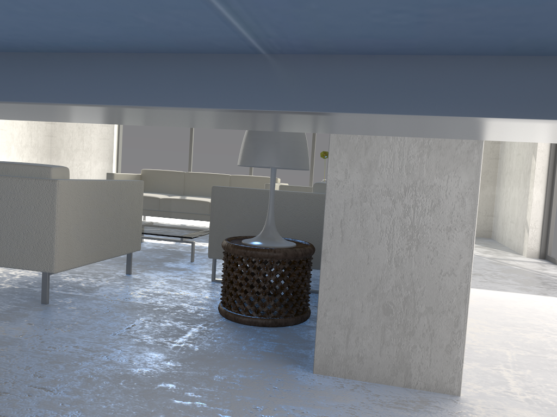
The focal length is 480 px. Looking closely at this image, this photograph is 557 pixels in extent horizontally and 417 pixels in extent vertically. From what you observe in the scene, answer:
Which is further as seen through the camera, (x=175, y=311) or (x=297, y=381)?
(x=175, y=311)

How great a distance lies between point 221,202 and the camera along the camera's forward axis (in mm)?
2877

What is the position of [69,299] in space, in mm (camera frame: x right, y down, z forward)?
(-1034, 451, 2390)

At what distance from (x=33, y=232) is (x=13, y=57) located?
2.15m

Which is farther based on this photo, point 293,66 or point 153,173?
point 153,173

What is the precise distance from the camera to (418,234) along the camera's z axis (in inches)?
61.8

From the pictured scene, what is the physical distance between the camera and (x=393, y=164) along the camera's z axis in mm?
1575

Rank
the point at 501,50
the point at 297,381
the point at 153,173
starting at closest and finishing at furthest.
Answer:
1. the point at 501,50
2. the point at 297,381
3. the point at 153,173

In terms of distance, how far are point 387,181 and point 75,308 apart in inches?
61.5

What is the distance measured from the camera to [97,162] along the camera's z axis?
26.1 feet

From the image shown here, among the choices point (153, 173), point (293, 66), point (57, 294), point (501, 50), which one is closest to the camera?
point (501, 50)

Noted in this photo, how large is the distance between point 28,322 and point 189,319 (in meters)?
0.66

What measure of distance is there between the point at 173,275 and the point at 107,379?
5.17 ft

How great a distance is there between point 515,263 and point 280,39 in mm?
4805

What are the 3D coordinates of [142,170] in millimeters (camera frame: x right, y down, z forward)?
(-1642, -464, 5838)

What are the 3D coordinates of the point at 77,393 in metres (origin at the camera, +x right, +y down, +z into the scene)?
(-0.59, 0.55, 1.42)

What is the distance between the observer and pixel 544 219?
4.88m

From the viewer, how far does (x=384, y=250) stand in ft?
5.23

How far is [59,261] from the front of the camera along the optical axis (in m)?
2.26

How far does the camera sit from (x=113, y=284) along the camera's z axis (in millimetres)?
2750

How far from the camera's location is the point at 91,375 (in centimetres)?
155

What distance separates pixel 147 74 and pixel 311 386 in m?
1.43

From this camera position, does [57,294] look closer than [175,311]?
No
